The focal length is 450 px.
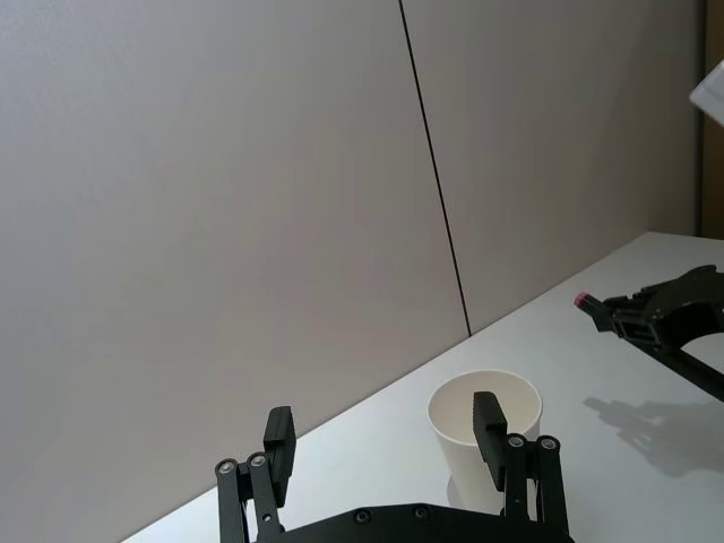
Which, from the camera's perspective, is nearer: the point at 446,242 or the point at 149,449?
the point at 149,449

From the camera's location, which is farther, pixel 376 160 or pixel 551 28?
pixel 551 28

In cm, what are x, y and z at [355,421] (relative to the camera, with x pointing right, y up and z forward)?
(-0.9, -18.4, 52.3)

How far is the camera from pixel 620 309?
1.122 ft

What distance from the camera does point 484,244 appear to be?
598 mm

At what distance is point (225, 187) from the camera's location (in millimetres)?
433

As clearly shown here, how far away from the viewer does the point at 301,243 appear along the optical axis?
1.577 ft

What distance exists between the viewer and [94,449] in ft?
1.39

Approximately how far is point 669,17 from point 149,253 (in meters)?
0.79

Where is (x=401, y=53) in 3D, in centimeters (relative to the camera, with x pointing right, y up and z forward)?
(4.1, 23.2, 48.7)

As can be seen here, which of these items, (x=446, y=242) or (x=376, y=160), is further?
(x=446, y=242)

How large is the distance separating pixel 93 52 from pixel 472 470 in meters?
0.44

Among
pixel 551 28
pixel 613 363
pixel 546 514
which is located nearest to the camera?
pixel 546 514

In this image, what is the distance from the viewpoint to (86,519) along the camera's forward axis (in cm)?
43.3

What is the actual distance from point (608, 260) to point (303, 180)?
52.3 centimetres

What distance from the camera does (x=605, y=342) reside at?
1.762 feet

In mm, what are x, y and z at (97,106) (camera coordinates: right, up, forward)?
(-223, 133, 372)

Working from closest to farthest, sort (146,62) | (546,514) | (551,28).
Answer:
(546,514) → (146,62) → (551,28)

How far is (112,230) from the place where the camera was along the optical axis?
1.299 ft

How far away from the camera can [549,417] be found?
45.1 cm

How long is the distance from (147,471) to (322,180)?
0.35 m

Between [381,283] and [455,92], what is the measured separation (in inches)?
9.59

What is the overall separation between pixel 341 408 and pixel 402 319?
132mm
